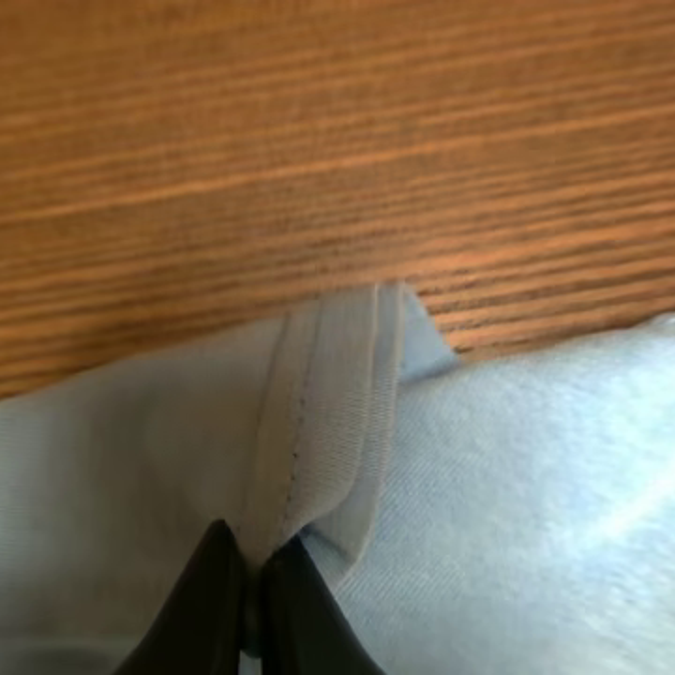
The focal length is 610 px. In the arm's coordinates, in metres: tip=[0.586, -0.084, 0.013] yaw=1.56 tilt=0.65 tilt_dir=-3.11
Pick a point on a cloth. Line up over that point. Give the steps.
Cloth: at (557, 505)
Where the gripper would land: (254, 541)
Gap right in the picture: about 0.052 m
Gap up in the picture: about 0.008 m
Picture right, in the arm's axes = (cos(yaw), sin(yaw)) = (cos(1.56), sin(1.56)) = (0.011, 1.000)
Picture up, in the arm's axes = (-sin(yaw), cos(yaw)) = (-1.000, 0.011)
Move = gap right * picture right + gap up * picture up = 0.052 * (0.011, 1.000) + 0.008 * (-1.000, 0.011) = (-0.007, 0.052) m
New position = tip + move = (0.586, -0.084) + (-0.007, 0.052) = (0.579, -0.032) m
Length of the move = sqrt((-0.007)^2 + 0.052^2) = 0.052 m
Lined up before the move (within 0.02 m)? 0.052 >= 0.02, so no
